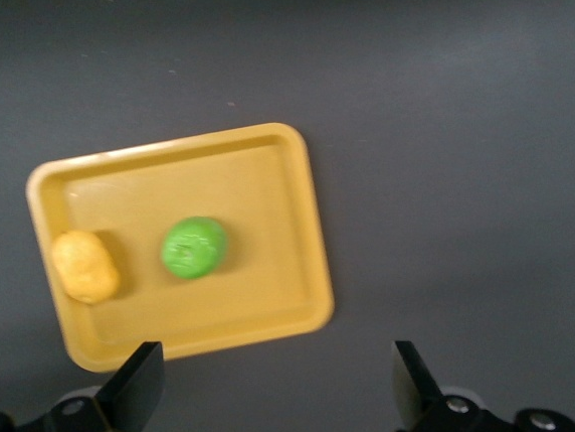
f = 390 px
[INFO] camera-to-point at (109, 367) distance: 49 cm
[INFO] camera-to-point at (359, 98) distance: 49 cm
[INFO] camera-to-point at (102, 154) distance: 46 cm
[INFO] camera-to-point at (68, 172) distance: 46 cm
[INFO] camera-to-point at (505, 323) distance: 54 cm
